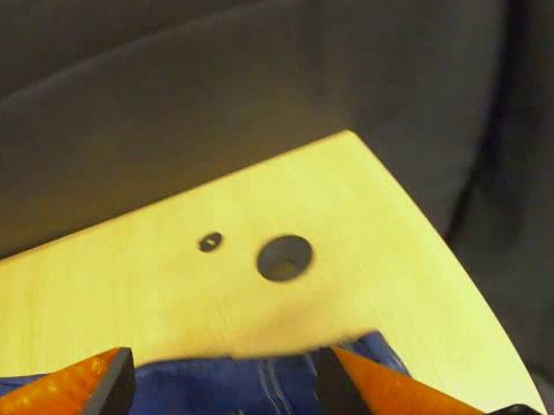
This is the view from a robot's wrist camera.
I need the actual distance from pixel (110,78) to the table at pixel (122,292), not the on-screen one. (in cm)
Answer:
approx 22.6 cm
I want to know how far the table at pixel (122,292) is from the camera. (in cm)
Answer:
About 32.4 cm from the camera.
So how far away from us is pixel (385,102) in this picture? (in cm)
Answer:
I'd estimate 37.5 cm.
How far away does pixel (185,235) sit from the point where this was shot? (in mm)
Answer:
It's 359 mm away.
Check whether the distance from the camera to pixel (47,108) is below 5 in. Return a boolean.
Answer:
false
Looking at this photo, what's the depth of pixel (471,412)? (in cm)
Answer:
Estimated at 8.8 cm.
